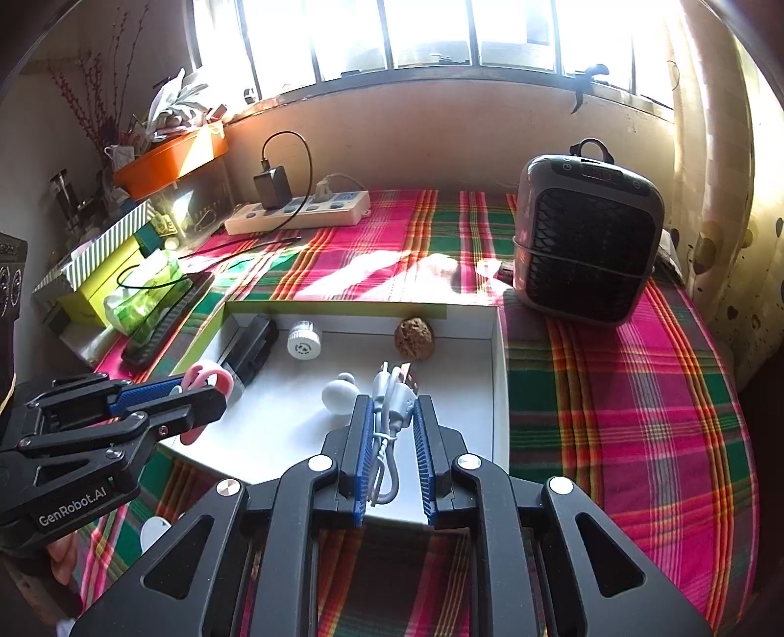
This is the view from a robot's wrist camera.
Camera depth of the power strip relative to the box @ (279, 423): farther.
to get centred horizontally in the frame, the pink clip needs to go right.
The vertical direction in the picture that takes the power strip to the white cap @ (303, 343) is down.
the white cap @ (303, 343) is the destination; in depth from the camera, the pink clip goes farther
Which way the pink clip moves to reach the power strip, left or right in the image: right.
The answer for where the power strip is vertically in the image relative to the pink clip is up.
